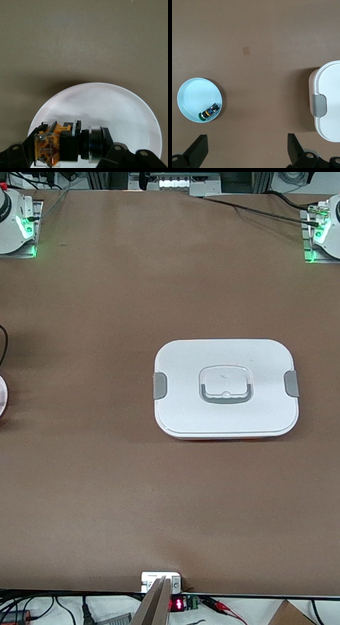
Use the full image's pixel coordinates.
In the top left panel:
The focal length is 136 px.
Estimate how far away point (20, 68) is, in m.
0.18
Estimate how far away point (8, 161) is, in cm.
9.5
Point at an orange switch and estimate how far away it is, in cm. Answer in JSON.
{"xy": [63, 141], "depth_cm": 12.4}
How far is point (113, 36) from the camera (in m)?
0.18
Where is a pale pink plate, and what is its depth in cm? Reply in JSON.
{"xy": [108, 105], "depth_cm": 19.1}
